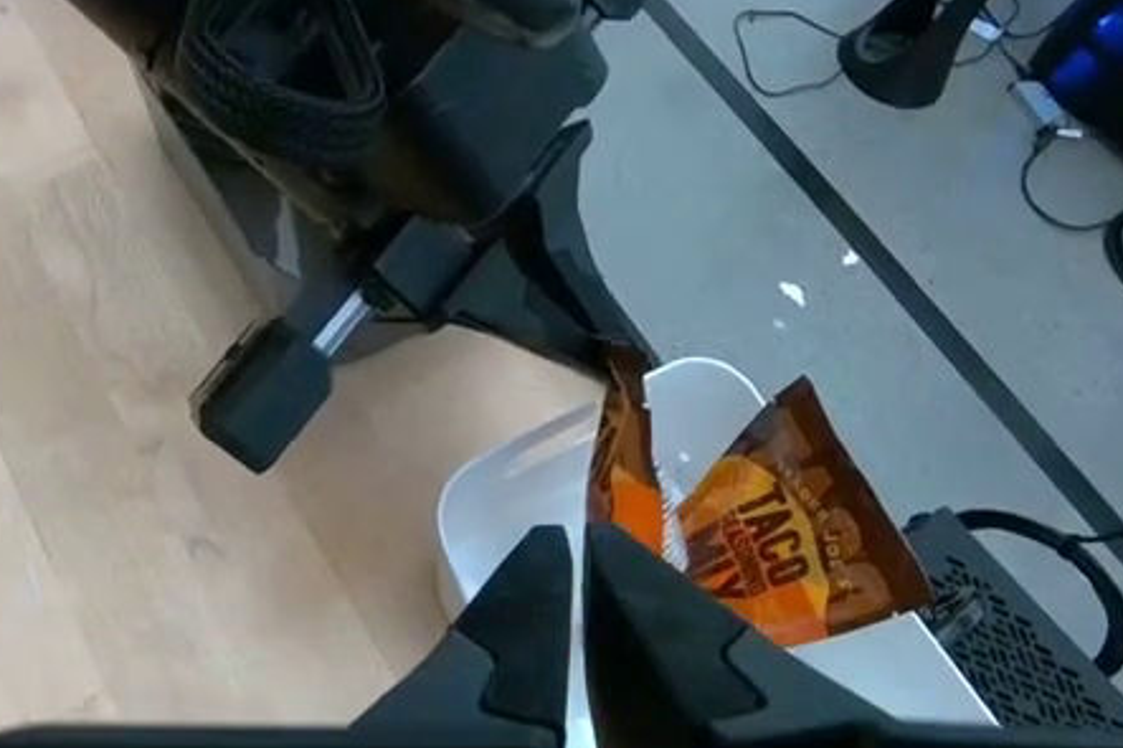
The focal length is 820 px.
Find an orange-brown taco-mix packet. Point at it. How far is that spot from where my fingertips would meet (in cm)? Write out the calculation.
Where the fingertips would meet: at (572, 556), depth ~ 10.9 cm
Orange-brown taco-mix packet: at (802, 559), depth ~ 28.1 cm
Forward = object depth - fingertip depth = 28.1 - 10.9 = 17.2 cm
Right of the fingertips ~ 9.6 cm
Down from the fingertips ~ 3.0 cm
Straight-line distance = sqrt(forward**2 + right**2 + down**2) = sqrt(17.2**2 + 9.6**2 + 3.0**2) = 19.9 cm
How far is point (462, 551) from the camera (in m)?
0.307
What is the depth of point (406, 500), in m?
0.358
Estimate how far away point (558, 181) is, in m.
0.221
